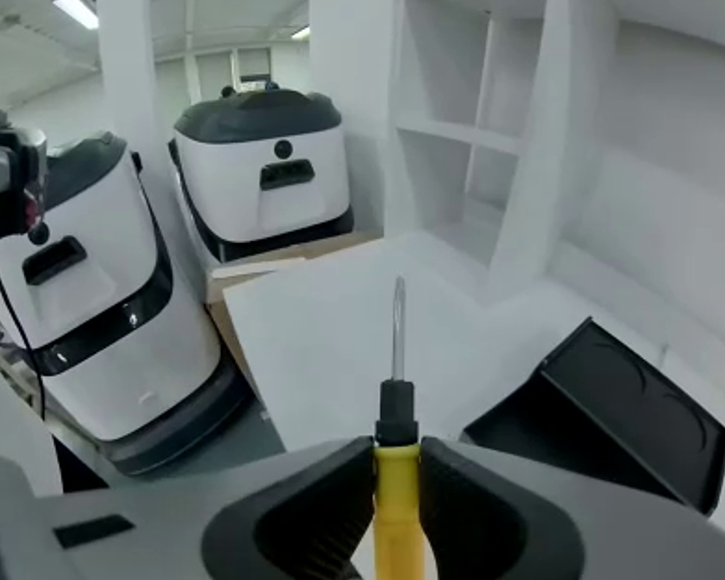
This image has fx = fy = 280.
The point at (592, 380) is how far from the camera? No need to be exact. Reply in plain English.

The scene depth at the point at (592, 380) is 9 inches.

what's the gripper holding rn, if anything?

It's holding a screwdriver with a yellow handle.

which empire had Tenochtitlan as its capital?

Tenochtitlan was the capital of the Aztec Empire.

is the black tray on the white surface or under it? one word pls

On

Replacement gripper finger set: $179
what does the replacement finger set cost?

$179

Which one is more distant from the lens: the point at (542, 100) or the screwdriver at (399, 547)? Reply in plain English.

Between the point at (542, 100) and the screwdriver at (399, 547), the one lying at greater depth is the point at (542, 100).

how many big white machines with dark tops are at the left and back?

There are two of them.

